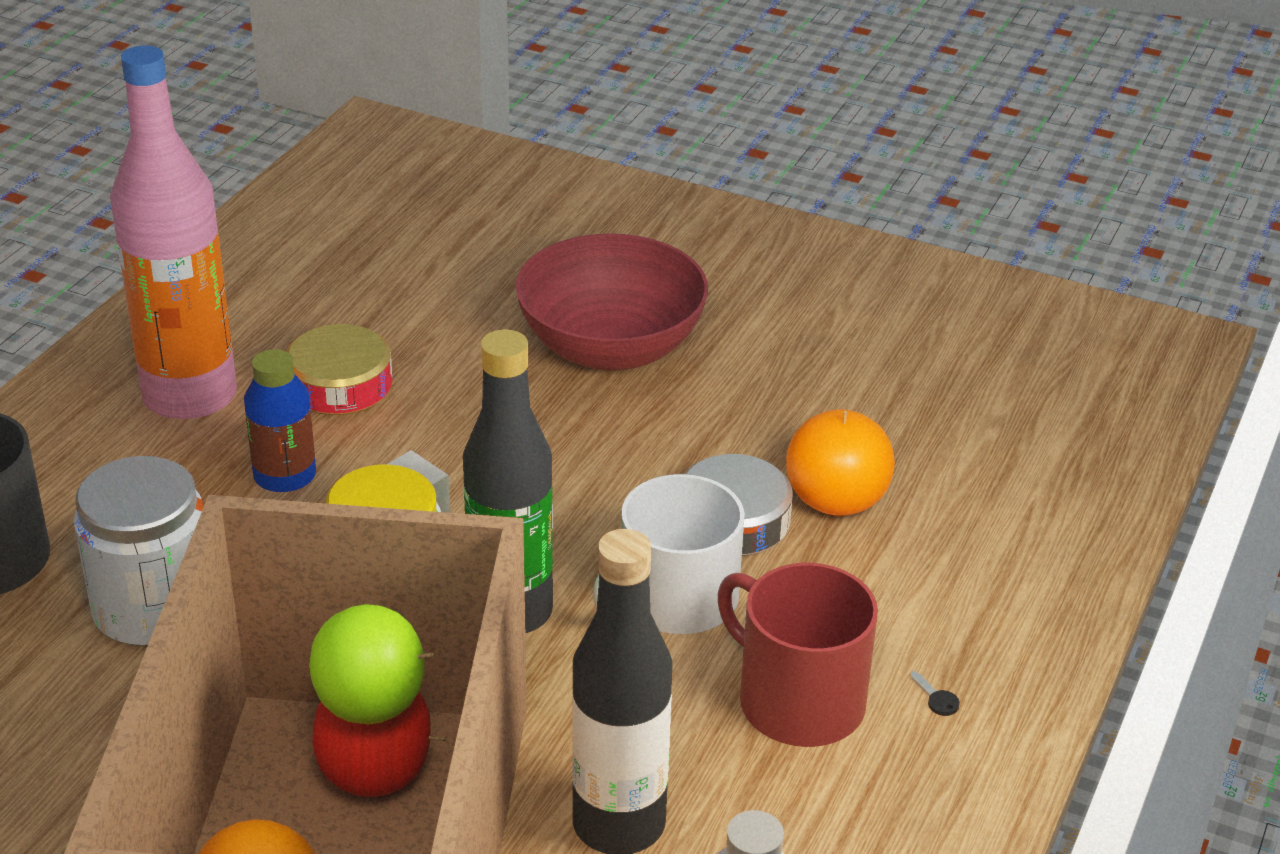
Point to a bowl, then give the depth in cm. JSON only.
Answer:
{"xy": [611, 299], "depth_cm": 176.7}

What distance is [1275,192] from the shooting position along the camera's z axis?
3.359 metres

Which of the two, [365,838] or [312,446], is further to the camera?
[312,446]

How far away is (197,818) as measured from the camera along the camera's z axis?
4.231 feet

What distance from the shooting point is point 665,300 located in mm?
1752

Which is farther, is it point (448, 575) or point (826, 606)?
point (826, 606)

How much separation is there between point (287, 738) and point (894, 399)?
58.7 cm

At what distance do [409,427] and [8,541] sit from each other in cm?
33.0

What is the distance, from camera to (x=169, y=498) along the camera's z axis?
4.577 feet

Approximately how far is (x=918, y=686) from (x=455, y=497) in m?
0.385

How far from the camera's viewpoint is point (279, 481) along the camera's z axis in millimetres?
1566

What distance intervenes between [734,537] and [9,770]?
50.4 cm

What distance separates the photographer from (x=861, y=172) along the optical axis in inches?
133.15

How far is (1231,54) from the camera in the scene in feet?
12.265

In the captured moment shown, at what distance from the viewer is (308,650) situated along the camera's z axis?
1364 millimetres

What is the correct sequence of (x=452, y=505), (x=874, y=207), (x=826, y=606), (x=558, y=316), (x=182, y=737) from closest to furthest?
(x=182, y=737)
(x=826, y=606)
(x=452, y=505)
(x=558, y=316)
(x=874, y=207)

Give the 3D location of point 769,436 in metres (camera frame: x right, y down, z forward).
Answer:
(0.103, 0.008, 1.640)

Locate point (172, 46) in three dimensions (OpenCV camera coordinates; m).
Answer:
(-0.832, -0.677, 3.679)
